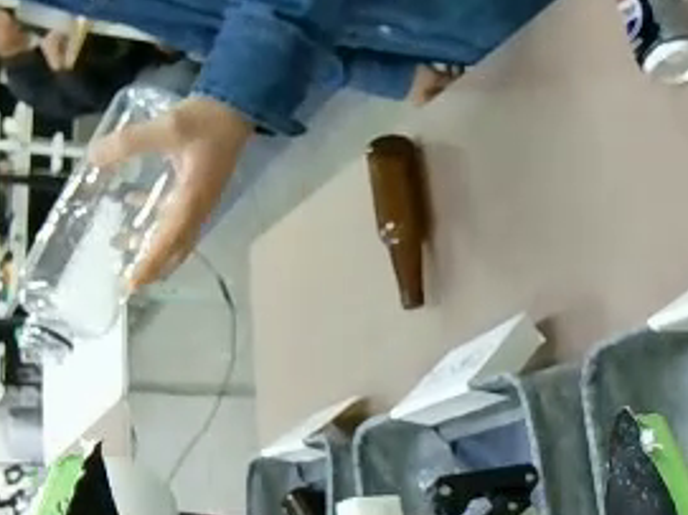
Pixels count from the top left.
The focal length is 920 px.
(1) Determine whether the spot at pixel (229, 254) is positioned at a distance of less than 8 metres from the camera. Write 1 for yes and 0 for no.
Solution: 1
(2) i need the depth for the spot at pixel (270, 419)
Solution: 1.34 metres
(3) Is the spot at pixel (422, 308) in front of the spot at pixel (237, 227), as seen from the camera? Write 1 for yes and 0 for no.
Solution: 1
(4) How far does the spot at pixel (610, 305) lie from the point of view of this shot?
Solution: 0.74 metres
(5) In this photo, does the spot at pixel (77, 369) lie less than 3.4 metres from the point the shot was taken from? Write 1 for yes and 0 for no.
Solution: 1
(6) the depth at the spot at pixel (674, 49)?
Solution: 0.63 metres
